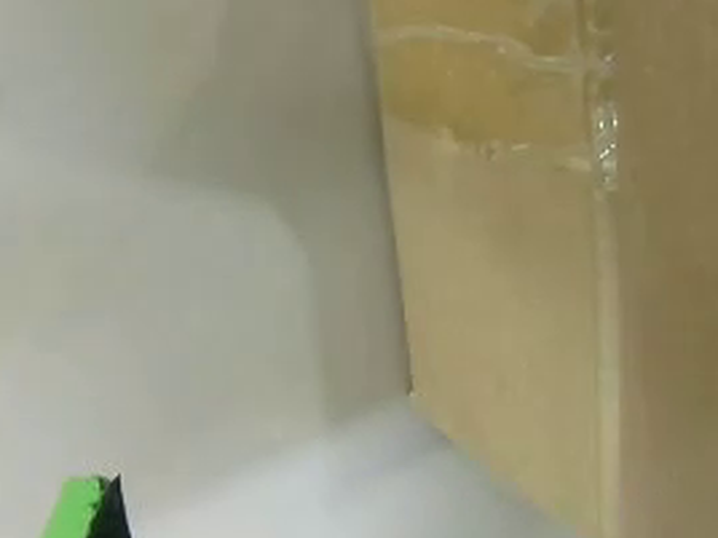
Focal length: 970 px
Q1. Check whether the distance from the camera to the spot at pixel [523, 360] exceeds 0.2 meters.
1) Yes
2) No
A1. 1) Yes

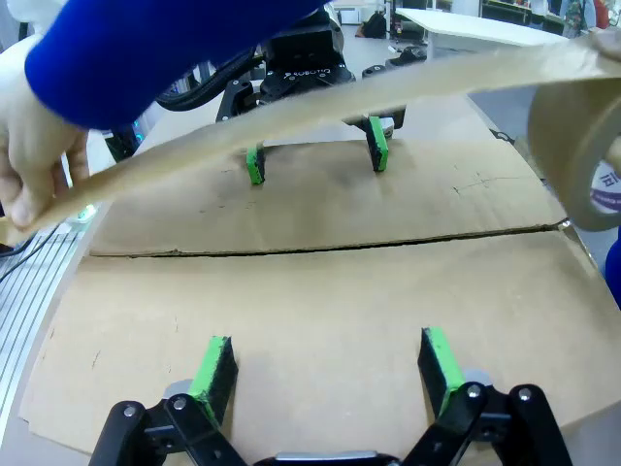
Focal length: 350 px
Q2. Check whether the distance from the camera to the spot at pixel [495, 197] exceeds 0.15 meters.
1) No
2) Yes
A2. 2) Yes

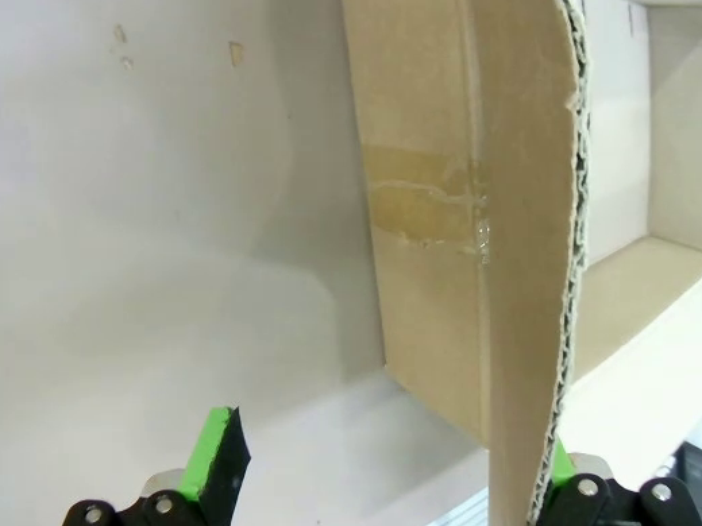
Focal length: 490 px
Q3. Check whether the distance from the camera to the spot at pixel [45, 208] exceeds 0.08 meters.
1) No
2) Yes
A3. 2) Yes

